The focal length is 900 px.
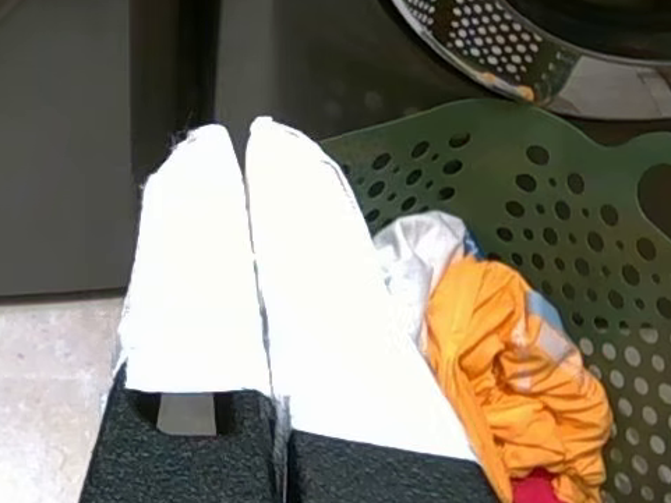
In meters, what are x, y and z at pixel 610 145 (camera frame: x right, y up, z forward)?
(0.229, 0.092, 0.817)

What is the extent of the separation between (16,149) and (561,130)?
463 mm

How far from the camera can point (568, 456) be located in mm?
796

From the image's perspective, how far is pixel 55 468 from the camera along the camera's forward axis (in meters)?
0.798

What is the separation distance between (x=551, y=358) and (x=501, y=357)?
1.54 inches

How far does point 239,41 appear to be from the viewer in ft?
2.370

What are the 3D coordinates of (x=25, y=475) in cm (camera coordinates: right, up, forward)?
(-27.9, -20.3, 78.6)

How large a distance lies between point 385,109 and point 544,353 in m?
0.236

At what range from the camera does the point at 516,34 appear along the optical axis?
71.7cm

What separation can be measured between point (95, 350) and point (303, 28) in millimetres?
398

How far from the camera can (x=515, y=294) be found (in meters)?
0.771

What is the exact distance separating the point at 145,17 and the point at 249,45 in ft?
0.286

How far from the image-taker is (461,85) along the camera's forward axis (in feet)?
2.511

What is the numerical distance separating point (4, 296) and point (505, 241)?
1.620 ft

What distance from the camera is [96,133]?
2.525 feet

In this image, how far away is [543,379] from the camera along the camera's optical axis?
0.780m

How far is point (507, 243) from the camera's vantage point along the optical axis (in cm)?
84.2

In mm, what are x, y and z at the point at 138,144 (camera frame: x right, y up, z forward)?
(-179, 97, 794)
